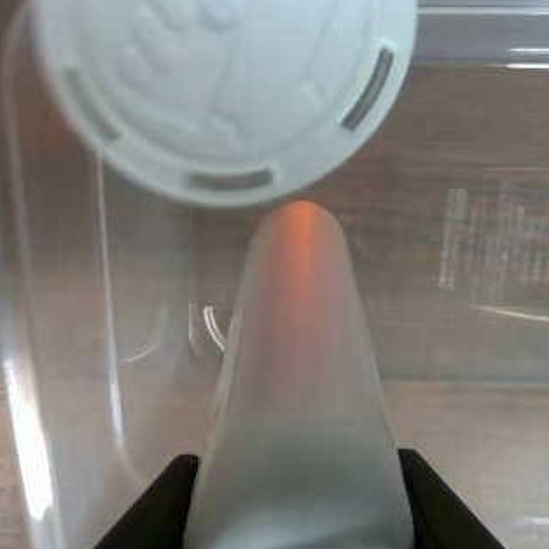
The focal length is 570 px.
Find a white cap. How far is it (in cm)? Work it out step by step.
Location: (224, 67)
Endpoints: (51, 85), (399, 85)
Span in pixels = 399 - 51 = 348 px
True span ≈ 3.1 cm
Distance from the camera = focal length * true span / span in pixels = 570 * 3.1 / 348 = 5.1 cm
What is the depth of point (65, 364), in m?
0.21
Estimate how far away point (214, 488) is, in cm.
6.5
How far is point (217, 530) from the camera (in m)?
0.06
